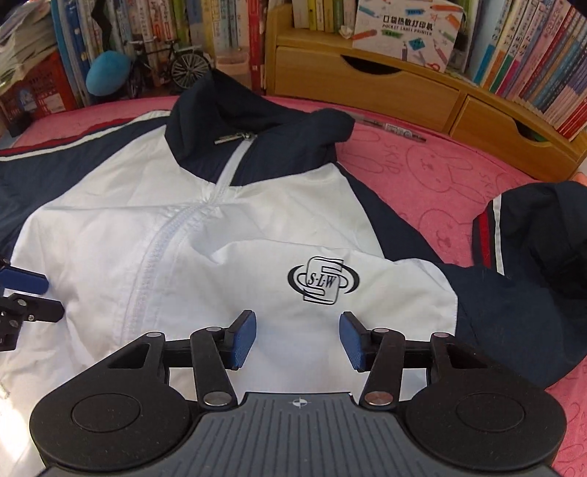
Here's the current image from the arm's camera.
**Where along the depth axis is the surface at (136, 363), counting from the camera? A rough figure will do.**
7 cm

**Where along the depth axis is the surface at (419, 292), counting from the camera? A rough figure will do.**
14 cm

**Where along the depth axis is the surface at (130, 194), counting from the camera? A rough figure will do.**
22 cm

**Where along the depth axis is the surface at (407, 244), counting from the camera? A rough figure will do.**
20 cm

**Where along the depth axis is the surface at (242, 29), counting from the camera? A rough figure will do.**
26 cm

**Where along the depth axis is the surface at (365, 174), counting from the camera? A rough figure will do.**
27 cm

